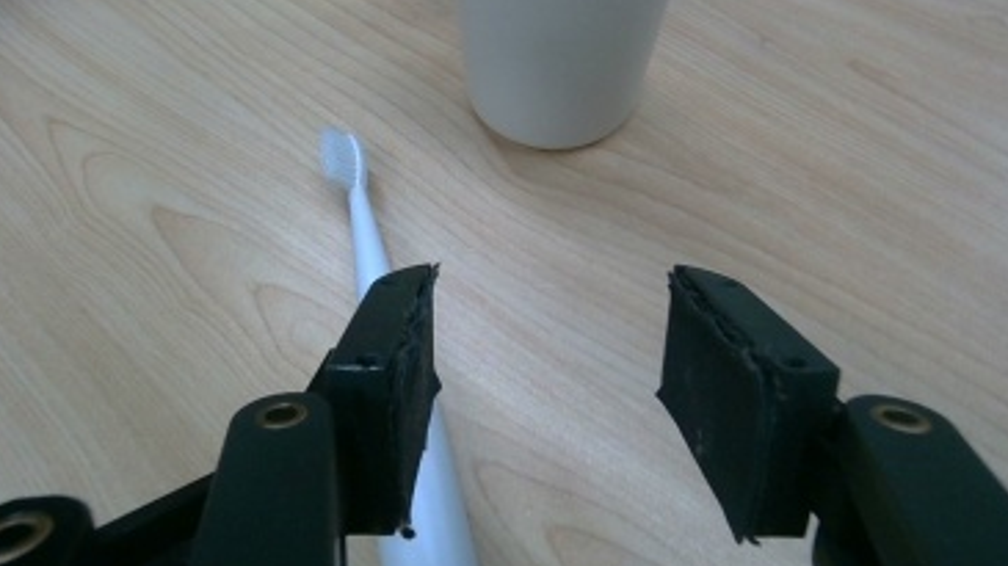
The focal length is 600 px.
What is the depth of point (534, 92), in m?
0.206
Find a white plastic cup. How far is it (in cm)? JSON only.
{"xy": [559, 1], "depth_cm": 17.1}
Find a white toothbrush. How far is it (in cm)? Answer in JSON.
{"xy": [429, 564], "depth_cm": 15.7}
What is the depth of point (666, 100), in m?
0.243
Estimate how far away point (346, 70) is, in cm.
25.4
